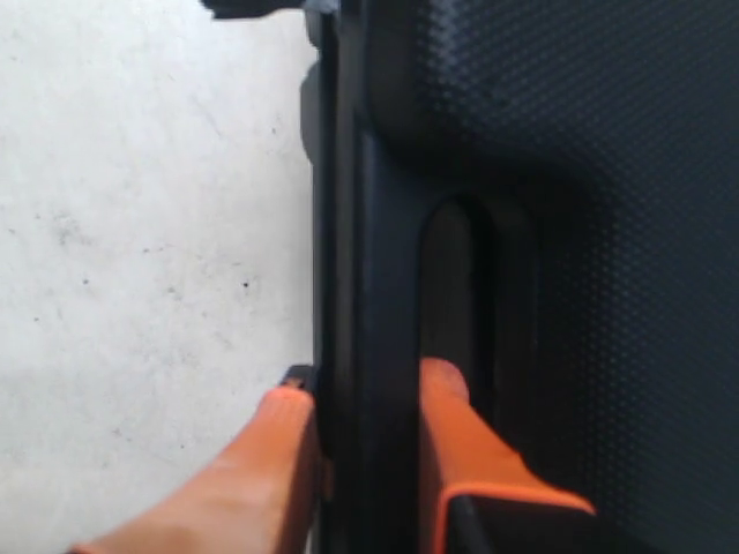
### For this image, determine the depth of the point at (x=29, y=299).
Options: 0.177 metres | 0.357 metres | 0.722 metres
0.177 metres

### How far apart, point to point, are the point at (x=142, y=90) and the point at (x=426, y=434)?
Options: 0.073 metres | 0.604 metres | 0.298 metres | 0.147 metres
0.147 metres

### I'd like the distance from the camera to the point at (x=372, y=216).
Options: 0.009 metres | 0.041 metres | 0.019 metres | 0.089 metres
0.089 metres

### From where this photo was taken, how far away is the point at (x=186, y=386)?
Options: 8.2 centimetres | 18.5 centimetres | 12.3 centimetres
18.5 centimetres

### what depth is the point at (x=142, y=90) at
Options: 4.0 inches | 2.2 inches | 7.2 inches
7.2 inches

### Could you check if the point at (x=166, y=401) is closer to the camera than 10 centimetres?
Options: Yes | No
No

